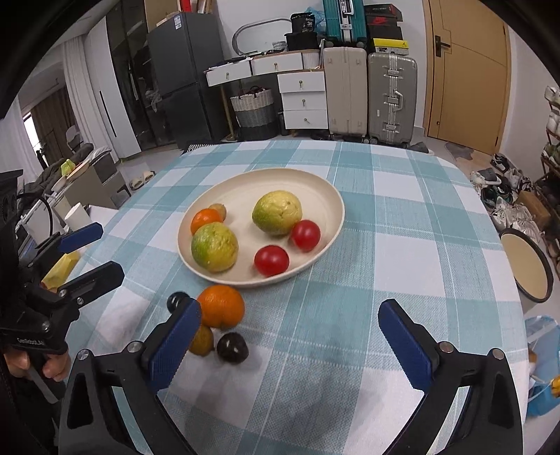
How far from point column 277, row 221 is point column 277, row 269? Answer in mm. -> approximately 51mm
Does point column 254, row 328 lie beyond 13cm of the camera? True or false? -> true
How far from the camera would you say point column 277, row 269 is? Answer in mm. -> approximately 185mm
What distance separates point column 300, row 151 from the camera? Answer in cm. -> approximately 40.5cm
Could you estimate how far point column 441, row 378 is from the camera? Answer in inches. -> approximately 1.8in
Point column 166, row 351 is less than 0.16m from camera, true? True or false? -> true
